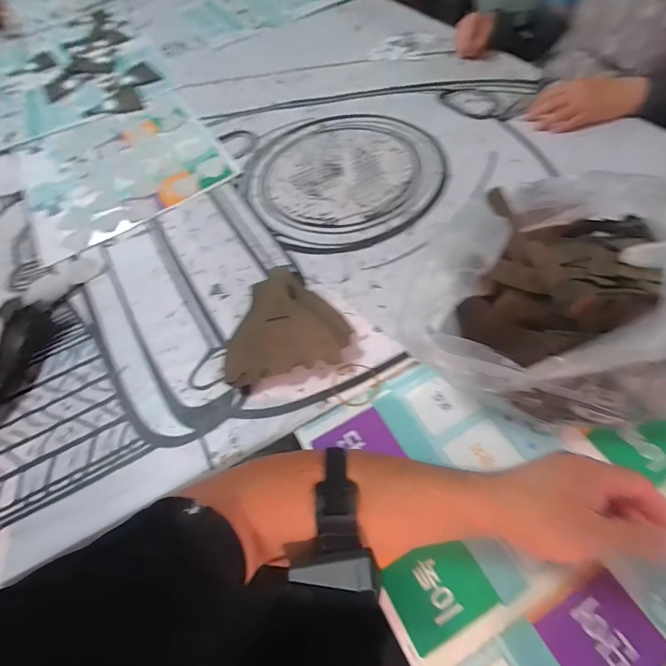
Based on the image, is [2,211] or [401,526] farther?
[2,211]

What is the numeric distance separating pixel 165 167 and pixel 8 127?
0.42 meters

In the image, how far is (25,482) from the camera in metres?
0.43

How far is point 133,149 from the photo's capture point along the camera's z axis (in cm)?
78.0

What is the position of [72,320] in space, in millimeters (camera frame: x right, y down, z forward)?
(-399, -17, 551)

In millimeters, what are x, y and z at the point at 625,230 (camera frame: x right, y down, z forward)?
(389, -134, 473)

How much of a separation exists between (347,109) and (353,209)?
0.33 metres

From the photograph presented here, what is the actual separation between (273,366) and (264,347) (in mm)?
34

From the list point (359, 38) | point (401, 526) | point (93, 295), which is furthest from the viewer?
point (359, 38)

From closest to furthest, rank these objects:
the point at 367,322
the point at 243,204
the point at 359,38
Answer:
the point at 367,322 → the point at 243,204 → the point at 359,38

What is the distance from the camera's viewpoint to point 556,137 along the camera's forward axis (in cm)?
64.9

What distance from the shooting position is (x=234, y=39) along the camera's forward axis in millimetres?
1046

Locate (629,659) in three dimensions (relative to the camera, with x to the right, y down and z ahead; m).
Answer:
(0.245, 0.270, 0.277)

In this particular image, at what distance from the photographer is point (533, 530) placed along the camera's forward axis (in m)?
0.27

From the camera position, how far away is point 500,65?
0.81m

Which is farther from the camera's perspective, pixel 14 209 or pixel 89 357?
pixel 14 209

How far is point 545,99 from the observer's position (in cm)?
65.4

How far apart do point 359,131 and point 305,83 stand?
0.31m

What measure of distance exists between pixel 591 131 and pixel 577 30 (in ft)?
1.19

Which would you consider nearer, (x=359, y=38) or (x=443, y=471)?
(x=443, y=471)

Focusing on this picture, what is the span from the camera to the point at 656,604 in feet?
0.96

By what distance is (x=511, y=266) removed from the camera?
422 millimetres

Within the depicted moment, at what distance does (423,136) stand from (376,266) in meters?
0.34
